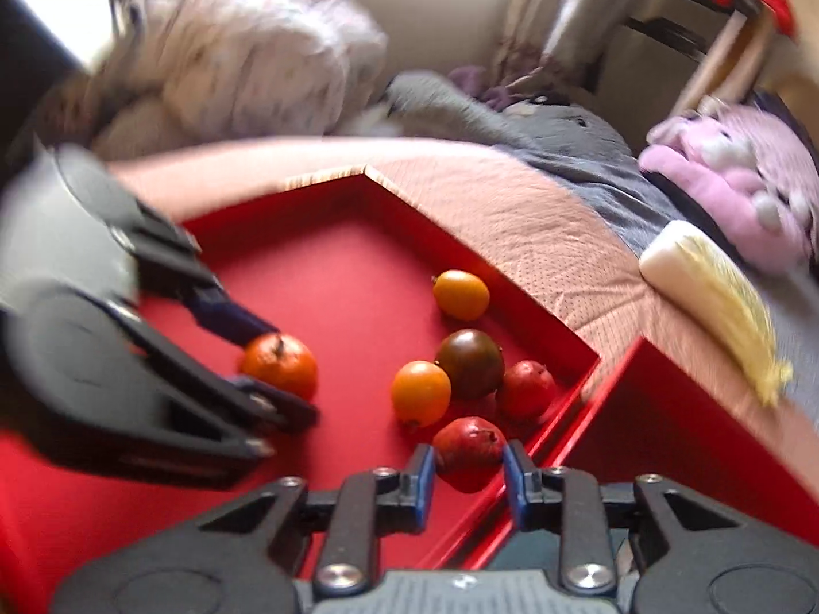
For the red fruit seen at (528, 391), the width is 0.03 m.
The distance of the red tray seen at (336, 259) from the red fruit seen at (528, 391) is about 0.16 m.
In the comparison between the red tray seen at (336, 259) and the red fruit seen at (528, 391), the closer to the camera is the red fruit.
